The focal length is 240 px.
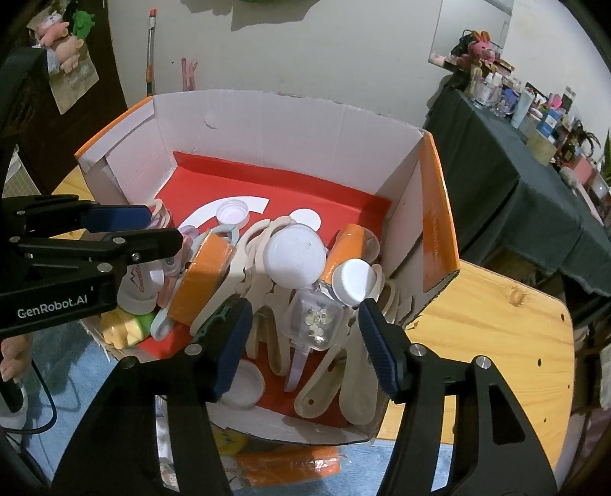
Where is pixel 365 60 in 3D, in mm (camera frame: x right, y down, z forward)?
(243, -723, 699)

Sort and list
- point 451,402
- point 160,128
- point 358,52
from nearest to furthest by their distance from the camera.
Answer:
point 451,402, point 160,128, point 358,52

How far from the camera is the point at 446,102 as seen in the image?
0.638m

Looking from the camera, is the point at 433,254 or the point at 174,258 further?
the point at 174,258

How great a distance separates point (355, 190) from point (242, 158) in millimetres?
120

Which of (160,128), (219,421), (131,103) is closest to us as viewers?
(219,421)

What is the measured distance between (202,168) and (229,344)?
0.758 feet

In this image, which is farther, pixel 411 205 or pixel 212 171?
pixel 212 171

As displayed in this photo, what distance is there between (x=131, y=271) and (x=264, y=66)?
1.054 metres

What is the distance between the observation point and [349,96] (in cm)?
85.4

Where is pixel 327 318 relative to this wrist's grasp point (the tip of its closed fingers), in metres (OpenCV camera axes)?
(0.013, 0.010, 0.012)

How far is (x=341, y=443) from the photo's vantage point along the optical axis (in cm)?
8.5

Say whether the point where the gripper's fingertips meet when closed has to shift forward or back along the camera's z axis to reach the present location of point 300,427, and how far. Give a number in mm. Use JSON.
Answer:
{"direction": "back", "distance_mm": 22}

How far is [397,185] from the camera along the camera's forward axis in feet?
0.647

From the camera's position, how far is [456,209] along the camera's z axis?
0.527 metres

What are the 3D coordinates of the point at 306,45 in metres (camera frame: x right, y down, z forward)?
(0.011, -0.799, 0.702)

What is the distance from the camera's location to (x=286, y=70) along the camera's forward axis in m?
0.812

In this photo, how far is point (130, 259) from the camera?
9.6 centimetres

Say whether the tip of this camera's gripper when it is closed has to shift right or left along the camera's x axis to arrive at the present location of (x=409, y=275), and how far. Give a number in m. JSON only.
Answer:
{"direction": "right", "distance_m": 0.064}

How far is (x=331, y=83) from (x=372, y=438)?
107.3 centimetres

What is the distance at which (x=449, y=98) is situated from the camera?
616mm

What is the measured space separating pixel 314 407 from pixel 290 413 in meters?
0.026

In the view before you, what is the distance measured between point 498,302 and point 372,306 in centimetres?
21.3

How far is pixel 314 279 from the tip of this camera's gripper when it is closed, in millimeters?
23

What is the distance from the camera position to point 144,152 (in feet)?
0.670

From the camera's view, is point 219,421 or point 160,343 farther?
point 160,343

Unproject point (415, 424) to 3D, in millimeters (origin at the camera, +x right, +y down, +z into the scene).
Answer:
(28, 46, 42)
